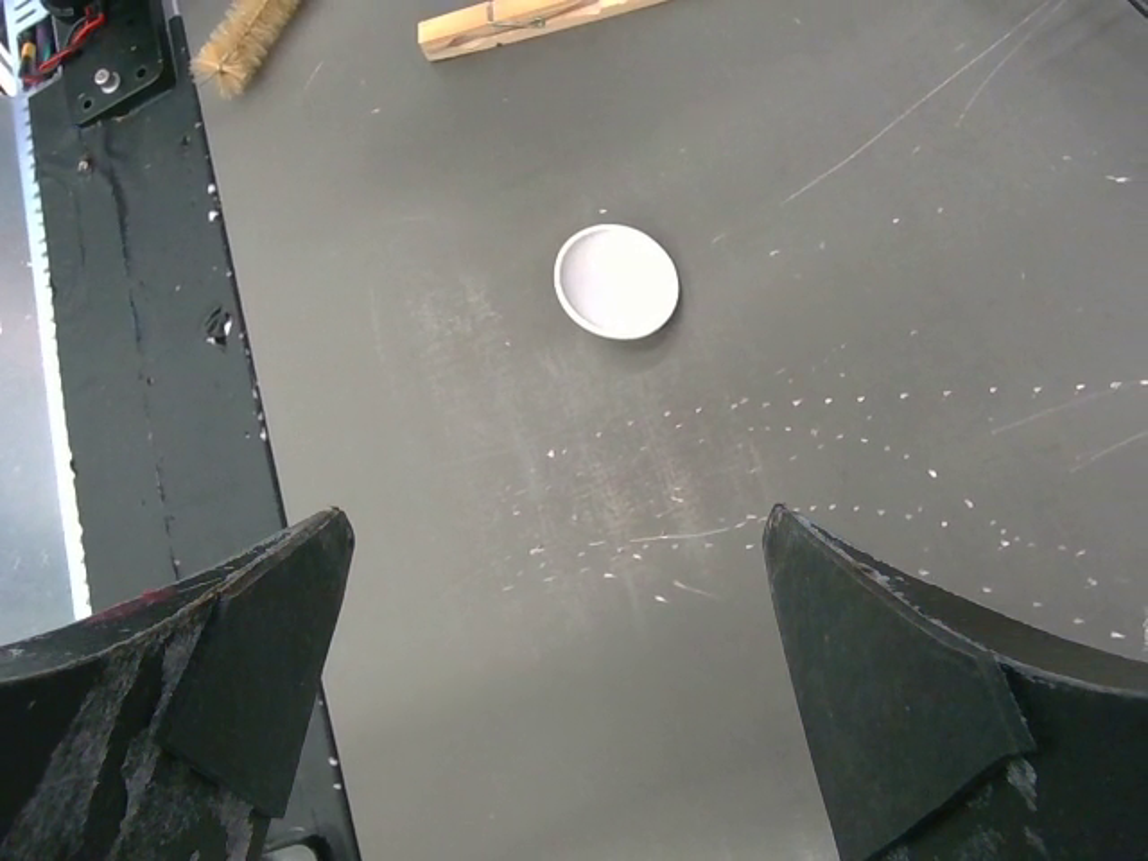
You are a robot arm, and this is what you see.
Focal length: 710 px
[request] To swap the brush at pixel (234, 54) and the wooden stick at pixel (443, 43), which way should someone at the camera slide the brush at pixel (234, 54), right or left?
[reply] right
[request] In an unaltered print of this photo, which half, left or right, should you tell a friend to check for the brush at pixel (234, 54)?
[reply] left
